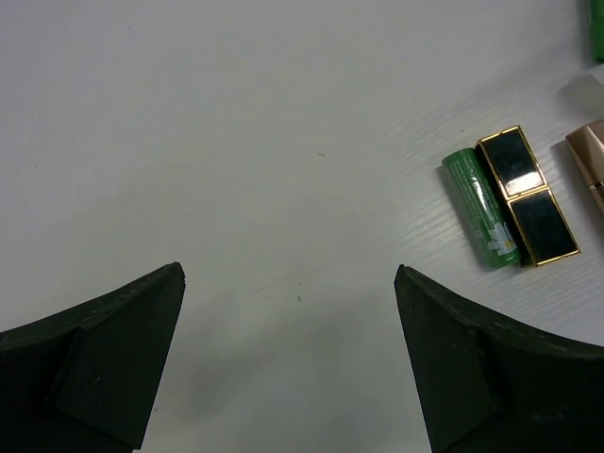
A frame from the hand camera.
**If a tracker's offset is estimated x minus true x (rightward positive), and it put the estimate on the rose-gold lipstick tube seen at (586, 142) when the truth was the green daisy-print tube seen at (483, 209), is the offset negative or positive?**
Positive

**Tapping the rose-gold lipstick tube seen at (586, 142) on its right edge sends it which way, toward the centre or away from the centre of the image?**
Toward the centre

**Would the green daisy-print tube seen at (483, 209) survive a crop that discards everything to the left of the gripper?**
Yes

